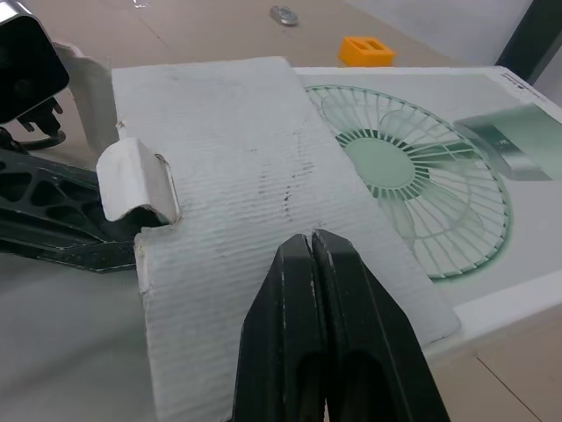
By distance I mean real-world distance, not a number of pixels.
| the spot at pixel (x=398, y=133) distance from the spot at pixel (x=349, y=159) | 48 mm |
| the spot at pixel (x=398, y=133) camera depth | 164 mm |
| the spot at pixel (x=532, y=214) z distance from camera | 141 mm |
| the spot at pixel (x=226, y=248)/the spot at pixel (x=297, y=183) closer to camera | the spot at pixel (x=226, y=248) |
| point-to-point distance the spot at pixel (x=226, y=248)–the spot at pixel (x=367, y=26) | 526 mm |
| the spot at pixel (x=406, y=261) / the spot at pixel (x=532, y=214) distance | 74 mm |
